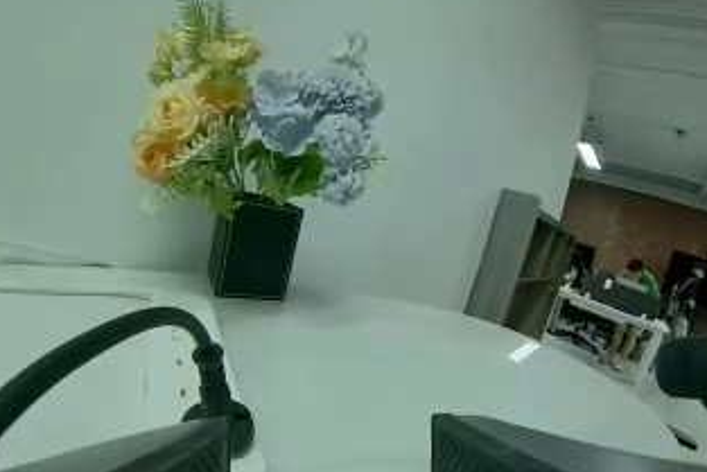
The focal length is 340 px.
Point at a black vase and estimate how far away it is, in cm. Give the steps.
Pixel: (251, 258)
Edges: (214, 241), (291, 258)
Size in pixels = √((291 − 214)² + (258 − 241)²) = 79 px
Physical size ≈ 9.5 cm
Depth = focal length × physical size ÷ size in pixels = 340 × 9.5 ÷ 79 = 40.9 cm
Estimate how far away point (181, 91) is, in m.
0.207
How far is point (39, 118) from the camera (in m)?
0.296
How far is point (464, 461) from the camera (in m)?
0.071
